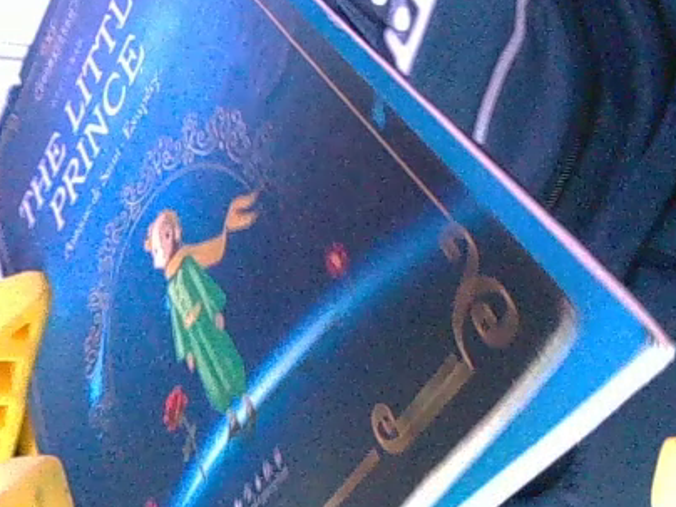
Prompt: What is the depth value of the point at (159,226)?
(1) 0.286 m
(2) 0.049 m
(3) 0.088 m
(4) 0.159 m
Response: (4) 0.159 m

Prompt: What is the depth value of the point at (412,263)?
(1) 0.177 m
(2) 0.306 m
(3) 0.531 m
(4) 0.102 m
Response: (4) 0.102 m

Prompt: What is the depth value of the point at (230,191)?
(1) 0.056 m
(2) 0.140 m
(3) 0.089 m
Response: (2) 0.140 m

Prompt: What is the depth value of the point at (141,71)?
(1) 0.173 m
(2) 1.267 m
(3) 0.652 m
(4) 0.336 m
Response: (1) 0.173 m

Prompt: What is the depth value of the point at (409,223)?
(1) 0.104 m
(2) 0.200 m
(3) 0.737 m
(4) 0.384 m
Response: (1) 0.104 m

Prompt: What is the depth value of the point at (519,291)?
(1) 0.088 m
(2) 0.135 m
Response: (1) 0.088 m

